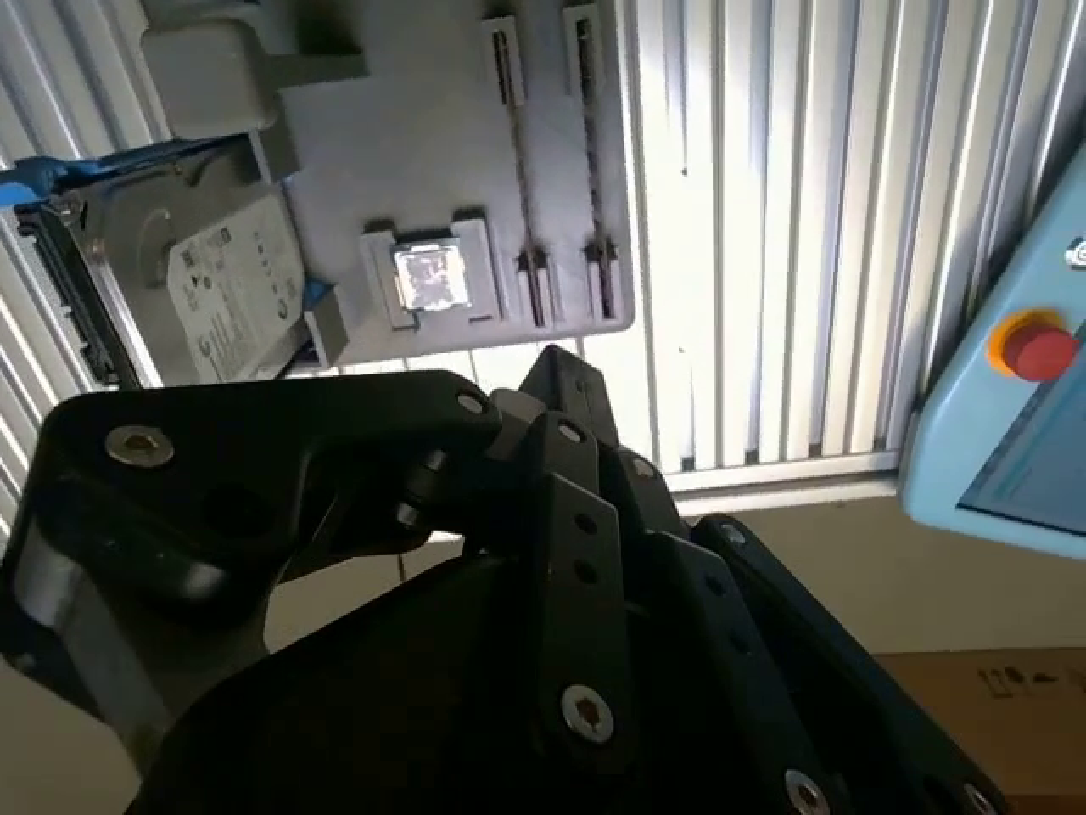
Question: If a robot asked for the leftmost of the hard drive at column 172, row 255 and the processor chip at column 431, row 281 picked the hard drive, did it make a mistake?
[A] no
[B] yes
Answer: A

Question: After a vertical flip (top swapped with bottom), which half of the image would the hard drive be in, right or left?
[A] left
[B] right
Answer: A

